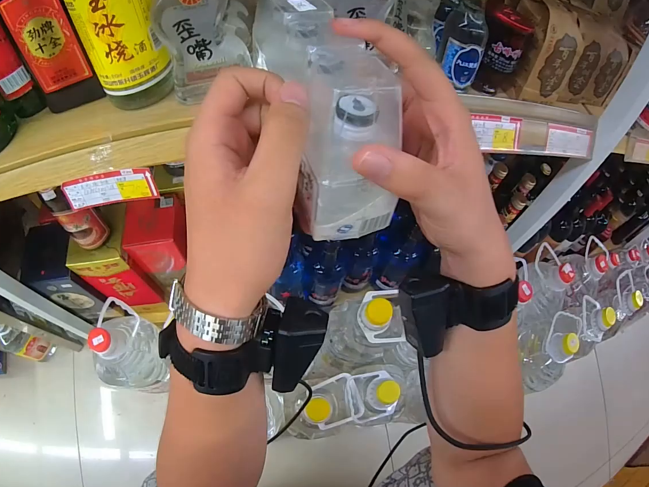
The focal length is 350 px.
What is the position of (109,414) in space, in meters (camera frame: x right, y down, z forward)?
(-0.513, 0.423, 0.665)

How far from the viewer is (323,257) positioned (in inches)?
24.26

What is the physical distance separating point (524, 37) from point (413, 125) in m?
0.180

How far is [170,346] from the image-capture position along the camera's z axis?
19.6cm

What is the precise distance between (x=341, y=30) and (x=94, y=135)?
0.227 m

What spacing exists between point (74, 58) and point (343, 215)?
0.274 meters

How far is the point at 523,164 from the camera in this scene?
74.5cm

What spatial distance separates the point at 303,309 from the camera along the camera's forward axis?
21.5 centimetres

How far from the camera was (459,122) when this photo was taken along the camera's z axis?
0.185m

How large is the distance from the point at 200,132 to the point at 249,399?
0.181 meters

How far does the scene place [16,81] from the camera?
0.218 m

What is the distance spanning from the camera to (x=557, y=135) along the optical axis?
319mm

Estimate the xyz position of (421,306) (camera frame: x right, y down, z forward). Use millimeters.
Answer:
(69, 42, 235)

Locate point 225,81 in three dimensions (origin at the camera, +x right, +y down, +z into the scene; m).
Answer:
(-0.050, -0.089, 0.171)

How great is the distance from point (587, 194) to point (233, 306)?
0.799 meters

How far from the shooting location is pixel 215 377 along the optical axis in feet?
0.624

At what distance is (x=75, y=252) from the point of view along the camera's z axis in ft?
1.559
